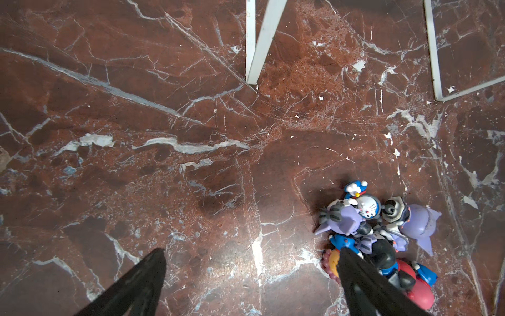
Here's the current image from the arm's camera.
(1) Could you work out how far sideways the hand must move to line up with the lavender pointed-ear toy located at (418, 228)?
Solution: Right by 19.4 cm
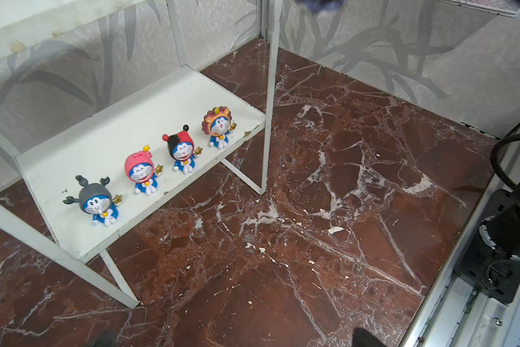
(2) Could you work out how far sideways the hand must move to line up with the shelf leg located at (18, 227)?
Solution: Left by 16.0 cm
